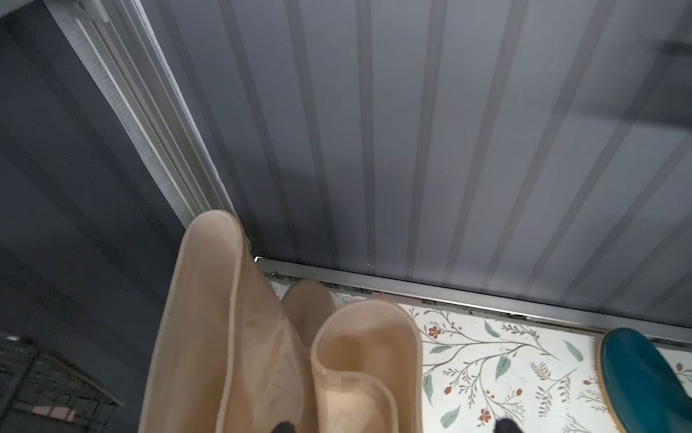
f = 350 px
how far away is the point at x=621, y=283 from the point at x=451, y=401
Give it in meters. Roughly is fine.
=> Around 0.26 meters.
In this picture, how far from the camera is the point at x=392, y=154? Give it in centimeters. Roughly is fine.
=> Around 37 centimeters.
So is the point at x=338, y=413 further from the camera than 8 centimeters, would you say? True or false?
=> True.
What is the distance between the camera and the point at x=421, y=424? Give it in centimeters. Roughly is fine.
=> Around 15 centimeters.
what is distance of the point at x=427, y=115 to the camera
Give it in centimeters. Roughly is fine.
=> Around 32 centimeters.
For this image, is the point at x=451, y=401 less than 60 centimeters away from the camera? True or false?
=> True.
